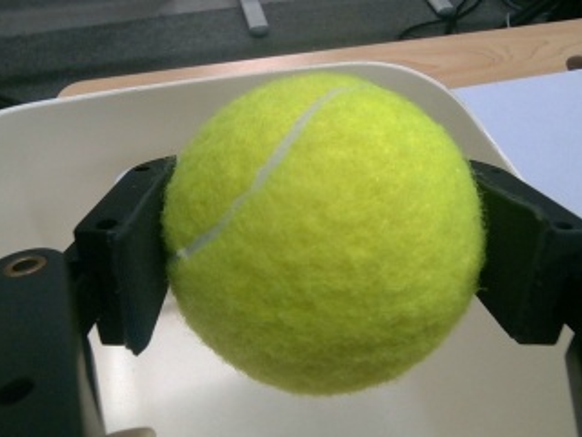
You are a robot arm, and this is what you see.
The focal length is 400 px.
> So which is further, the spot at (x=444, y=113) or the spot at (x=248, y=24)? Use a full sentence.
Between the spot at (x=444, y=113) and the spot at (x=248, y=24), the one lying at greater depth is the spot at (x=248, y=24).
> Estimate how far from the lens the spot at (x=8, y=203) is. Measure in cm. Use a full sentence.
The spot at (x=8, y=203) appears at a camera distance of 14.2 cm.
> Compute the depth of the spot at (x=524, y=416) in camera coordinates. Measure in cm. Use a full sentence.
The camera sees the spot at (x=524, y=416) at a depth of 14.9 cm.
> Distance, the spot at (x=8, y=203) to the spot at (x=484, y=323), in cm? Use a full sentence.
The distance separating the spot at (x=8, y=203) and the spot at (x=484, y=323) is roughly 19.3 cm.
